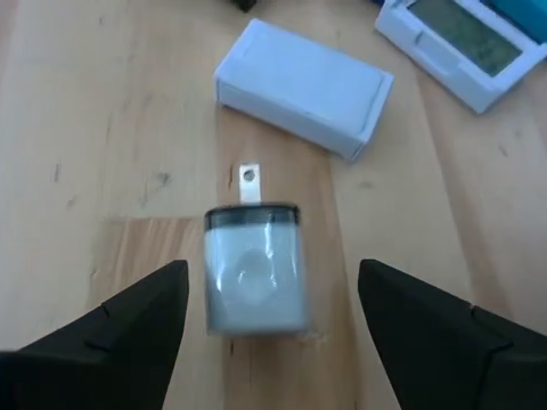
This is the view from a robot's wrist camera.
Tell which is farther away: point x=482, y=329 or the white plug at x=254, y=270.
white plug at x=254, y=270
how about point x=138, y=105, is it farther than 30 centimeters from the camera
no
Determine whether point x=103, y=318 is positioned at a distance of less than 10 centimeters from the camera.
yes
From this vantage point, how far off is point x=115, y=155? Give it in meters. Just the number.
0.135
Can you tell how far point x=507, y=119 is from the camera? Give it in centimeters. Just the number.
16.4
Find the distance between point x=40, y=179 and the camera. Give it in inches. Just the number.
5.0
